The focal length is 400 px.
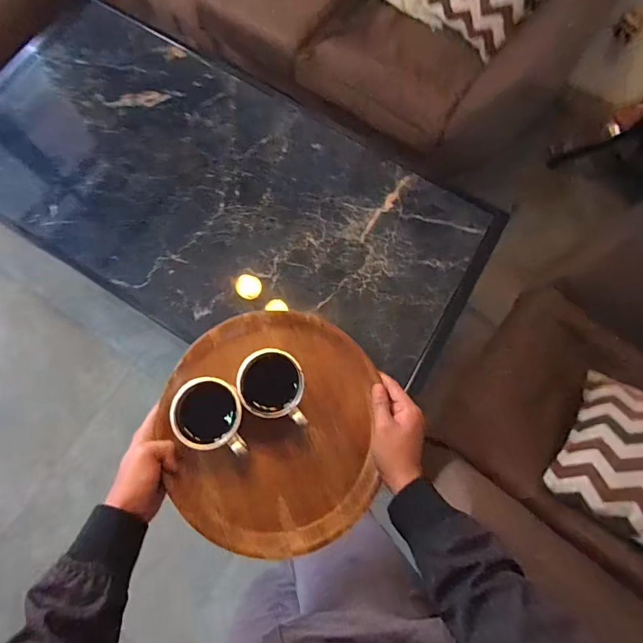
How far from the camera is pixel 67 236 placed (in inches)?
34.97

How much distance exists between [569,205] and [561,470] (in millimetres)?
1208

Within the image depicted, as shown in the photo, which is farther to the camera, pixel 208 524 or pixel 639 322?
pixel 639 322

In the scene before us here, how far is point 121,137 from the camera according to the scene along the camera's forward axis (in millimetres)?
937

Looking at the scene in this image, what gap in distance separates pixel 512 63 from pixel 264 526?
134.7 centimetres

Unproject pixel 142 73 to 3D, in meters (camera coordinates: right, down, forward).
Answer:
(-0.467, -0.647, 0.977)

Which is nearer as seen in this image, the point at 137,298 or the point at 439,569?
the point at 439,569

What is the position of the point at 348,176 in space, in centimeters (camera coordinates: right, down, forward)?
(6.1, -35.2, 95.7)

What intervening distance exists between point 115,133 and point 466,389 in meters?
1.089

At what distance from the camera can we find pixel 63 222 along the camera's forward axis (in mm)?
890

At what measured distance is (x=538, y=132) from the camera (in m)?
1.688

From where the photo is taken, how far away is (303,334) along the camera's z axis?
0.553m

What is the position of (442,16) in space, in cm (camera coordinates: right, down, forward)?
(36.1, -92.2, 118.1)

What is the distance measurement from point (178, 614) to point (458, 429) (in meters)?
0.973

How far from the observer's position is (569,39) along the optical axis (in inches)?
44.91

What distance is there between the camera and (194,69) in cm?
98.7

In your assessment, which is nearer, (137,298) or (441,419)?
(137,298)

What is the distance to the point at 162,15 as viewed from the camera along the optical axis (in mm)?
1309

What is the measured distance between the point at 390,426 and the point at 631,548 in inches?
28.38

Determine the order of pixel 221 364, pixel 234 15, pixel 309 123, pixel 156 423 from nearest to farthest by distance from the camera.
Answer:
1. pixel 156 423
2. pixel 221 364
3. pixel 309 123
4. pixel 234 15

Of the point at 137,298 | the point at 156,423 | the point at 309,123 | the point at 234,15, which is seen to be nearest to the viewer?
the point at 156,423

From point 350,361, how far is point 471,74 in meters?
1.119

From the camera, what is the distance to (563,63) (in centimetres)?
116.3
